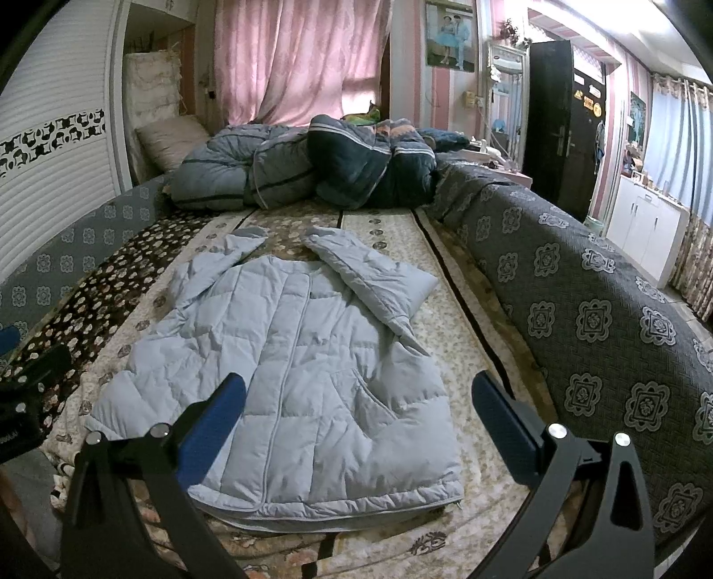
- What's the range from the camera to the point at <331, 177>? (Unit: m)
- Maybe 1.07m.
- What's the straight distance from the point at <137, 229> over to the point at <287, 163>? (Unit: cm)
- My estimate is 84cm.
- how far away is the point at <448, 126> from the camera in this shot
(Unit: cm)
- That's 184cm.
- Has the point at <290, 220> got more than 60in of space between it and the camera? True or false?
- False.
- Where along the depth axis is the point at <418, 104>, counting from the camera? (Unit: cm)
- 174cm.
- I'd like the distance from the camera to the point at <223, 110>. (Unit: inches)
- About 64in.
